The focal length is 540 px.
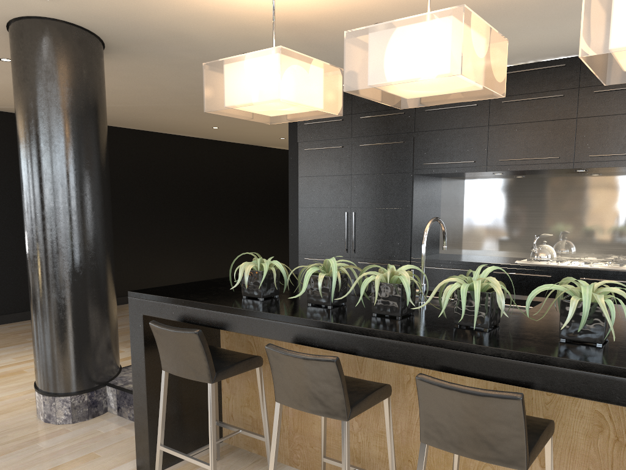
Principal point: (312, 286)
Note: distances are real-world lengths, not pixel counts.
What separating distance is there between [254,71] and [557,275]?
10.5 feet

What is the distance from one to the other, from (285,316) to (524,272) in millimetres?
3111

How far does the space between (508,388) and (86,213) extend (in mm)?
2988

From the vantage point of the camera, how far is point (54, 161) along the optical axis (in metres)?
3.60

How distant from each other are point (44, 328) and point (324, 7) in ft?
9.28

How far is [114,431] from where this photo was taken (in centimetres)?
373

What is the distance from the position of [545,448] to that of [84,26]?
147 inches

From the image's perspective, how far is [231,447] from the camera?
3.48m

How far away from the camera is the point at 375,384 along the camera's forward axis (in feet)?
7.99

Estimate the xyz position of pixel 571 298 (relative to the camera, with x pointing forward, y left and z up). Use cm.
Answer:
(186, -89, -4)

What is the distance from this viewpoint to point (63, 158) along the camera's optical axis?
3.63 m

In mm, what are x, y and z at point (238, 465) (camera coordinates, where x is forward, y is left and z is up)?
(3245, 450, -1073)

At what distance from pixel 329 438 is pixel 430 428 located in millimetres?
1188

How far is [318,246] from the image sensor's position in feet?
19.8

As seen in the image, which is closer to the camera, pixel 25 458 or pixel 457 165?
pixel 25 458

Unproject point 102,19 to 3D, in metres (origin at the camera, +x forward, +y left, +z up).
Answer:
(3.51, 1.37, 1.73)

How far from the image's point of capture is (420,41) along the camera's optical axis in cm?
216

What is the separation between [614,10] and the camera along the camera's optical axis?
5.78 ft

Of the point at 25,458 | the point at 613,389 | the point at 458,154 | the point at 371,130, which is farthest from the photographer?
the point at 371,130

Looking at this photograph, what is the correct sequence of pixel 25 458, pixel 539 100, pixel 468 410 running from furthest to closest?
pixel 539 100
pixel 25 458
pixel 468 410

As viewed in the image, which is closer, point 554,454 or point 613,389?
point 613,389

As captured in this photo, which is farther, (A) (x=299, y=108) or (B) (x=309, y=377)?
(A) (x=299, y=108)

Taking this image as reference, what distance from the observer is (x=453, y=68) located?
209cm
